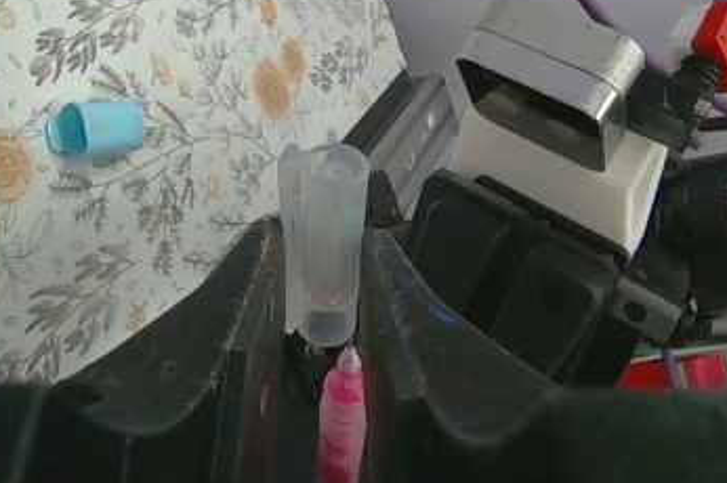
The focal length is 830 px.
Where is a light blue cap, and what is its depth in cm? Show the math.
Location: (89, 127)
Opposite edges: (47, 129), (146, 129)
Size in pixels = 146 - 47 = 99 px
Actual size ~ 4.3 cm
Distance from the camera = focal length * actual size / size in pixels = 830 * 4.3 / 99 = 36.1 cm
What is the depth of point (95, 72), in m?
0.39
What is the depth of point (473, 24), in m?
0.75
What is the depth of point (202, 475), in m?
0.05
